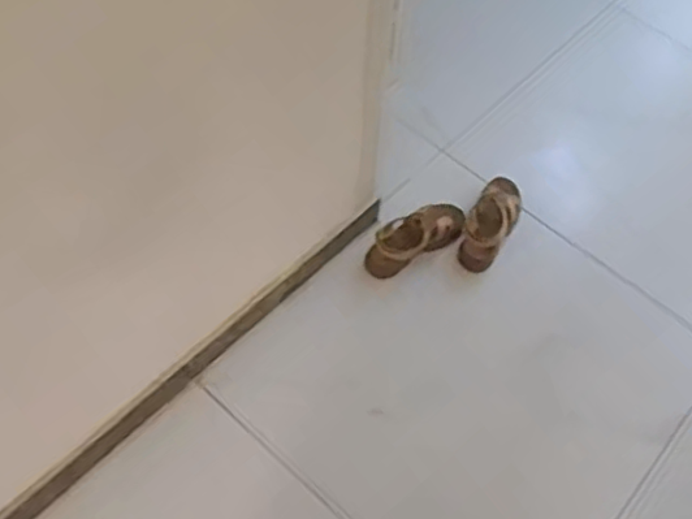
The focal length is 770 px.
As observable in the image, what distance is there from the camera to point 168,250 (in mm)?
1190

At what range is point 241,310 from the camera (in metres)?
1.526

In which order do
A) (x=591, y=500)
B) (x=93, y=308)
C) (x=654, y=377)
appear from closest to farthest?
(x=93, y=308) → (x=591, y=500) → (x=654, y=377)

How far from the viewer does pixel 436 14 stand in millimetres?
2149

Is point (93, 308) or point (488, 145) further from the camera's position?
point (488, 145)

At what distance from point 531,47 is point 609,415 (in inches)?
41.97

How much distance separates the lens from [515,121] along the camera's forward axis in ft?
6.608

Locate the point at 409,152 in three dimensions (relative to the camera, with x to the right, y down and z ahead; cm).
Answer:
(15.3, -25.6, 184.8)

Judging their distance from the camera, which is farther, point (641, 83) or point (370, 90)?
point (641, 83)

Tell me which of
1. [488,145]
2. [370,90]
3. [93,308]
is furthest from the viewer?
[488,145]

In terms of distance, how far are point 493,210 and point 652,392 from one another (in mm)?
526

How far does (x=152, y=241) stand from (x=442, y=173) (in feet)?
2.923

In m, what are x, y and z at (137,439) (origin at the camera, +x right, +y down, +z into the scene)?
(-0.393, 0.340, 1.518)

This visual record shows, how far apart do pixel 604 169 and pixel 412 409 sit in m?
0.844

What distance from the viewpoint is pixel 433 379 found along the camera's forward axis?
164.3cm

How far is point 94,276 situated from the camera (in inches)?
42.89

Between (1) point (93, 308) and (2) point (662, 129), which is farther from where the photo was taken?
(2) point (662, 129)

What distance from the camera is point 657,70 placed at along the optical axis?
2.108 m

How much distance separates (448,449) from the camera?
5.062ft

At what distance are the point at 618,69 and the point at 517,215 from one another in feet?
2.181

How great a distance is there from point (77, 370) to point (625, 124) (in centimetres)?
152.3

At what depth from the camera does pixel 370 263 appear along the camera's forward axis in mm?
1731

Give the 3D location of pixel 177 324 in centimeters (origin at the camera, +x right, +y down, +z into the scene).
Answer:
(-28.2, 10.9, 134.0)
